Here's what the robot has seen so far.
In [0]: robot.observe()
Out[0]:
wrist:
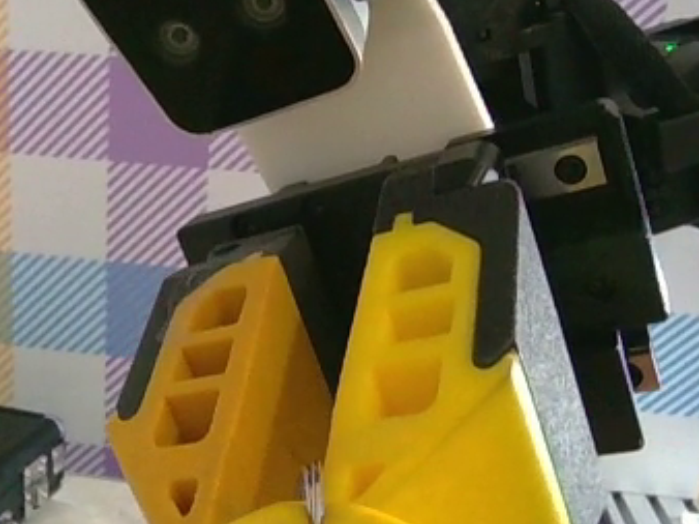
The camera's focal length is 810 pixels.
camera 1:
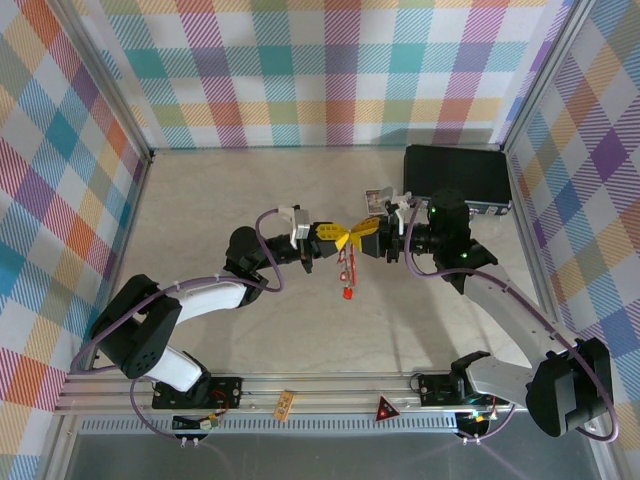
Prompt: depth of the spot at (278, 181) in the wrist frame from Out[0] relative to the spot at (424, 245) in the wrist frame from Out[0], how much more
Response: 5.2 centimetres.

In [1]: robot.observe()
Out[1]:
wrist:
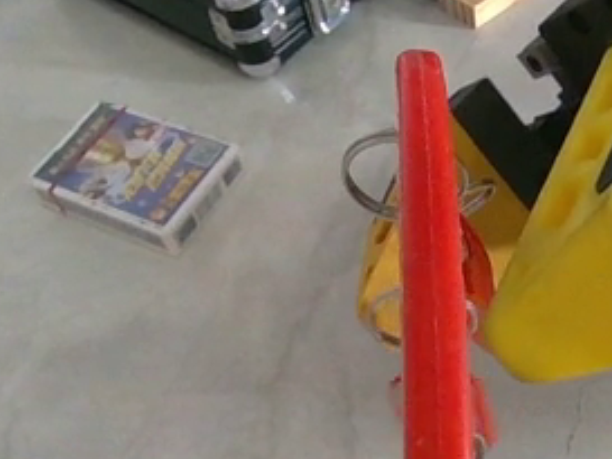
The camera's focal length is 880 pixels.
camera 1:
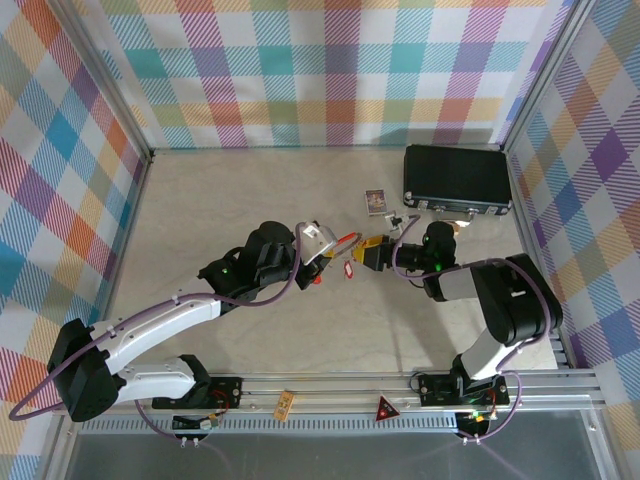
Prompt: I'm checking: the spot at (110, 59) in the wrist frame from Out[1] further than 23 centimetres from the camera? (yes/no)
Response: Yes.

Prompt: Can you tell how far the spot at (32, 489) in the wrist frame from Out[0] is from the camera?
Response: 57.1 centimetres.

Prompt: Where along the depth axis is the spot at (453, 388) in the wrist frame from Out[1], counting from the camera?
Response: 7.5 centimetres.

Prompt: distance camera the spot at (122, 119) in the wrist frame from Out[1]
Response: 45.7 centimetres.

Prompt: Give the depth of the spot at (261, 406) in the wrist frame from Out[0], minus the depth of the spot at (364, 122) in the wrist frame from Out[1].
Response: -32.2 centimetres.

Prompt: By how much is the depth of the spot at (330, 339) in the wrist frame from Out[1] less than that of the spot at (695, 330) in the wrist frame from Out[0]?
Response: 30.7 centimetres.

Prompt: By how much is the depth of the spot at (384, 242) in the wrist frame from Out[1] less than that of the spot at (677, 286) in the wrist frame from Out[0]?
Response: 42.5 centimetres.

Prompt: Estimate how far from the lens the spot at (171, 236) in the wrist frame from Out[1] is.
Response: 40.8 centimetres.

